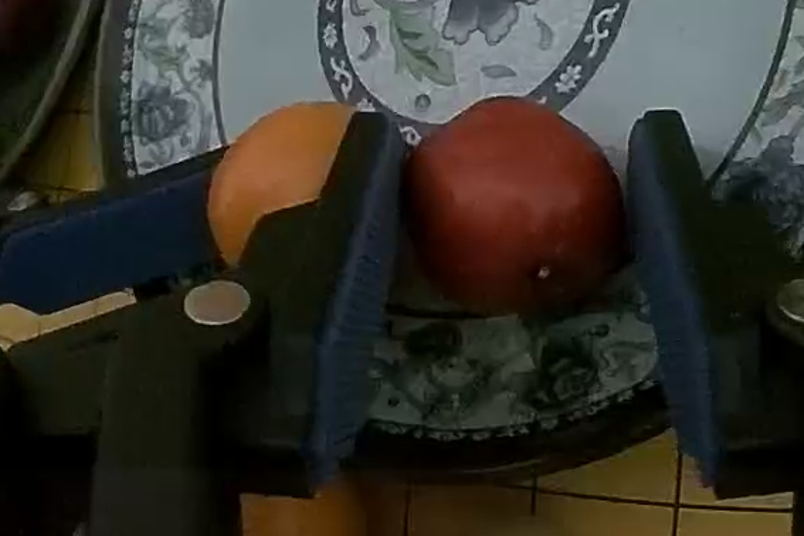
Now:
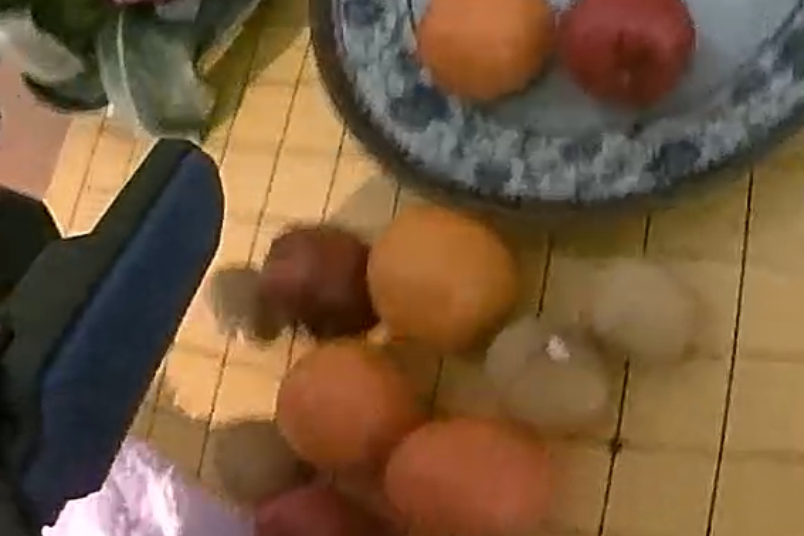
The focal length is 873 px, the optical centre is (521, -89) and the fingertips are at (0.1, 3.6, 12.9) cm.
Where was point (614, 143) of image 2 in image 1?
[476, 344]
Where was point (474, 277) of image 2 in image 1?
[305, 526]
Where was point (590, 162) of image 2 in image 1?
[444, 369]
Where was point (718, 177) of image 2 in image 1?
[629, 413]
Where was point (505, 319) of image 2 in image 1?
out of view
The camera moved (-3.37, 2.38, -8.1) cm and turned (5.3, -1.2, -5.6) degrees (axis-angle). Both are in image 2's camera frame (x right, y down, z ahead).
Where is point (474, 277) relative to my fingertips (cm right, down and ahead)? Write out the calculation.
Match in image 1: (305, 526)
Lens distortion: too large to triangulate
Estimated depth ≈ 17.8 cm
Right of the camera ≈ -1.0 cm
Down from the camera ≈ 8.0 cm
Offset = (right, down, depth) - fingertips = (-1.0, 8.0, 17.8) - (0.1, 3.6, 12.9) = (-1.1, 4.4, 4.9) cm
Is that point where the fingertips would close? no
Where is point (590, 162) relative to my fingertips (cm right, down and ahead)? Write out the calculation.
Match in image 1: (444, 369)
Lens distortion: too large to triangulate
Estimated depth ≈ 20.0 cm
Right of the camera ≈ 1.6 cm
Down from the camera ≈ 5.9 cm
Offset = (right, down, depth) - fingertips = (1.6, 5.9, 20.0) - (0.1, 3.6, 12.9) = (1.5, 2.3, 7.1) cm
Is that point where the fingertips would close? no
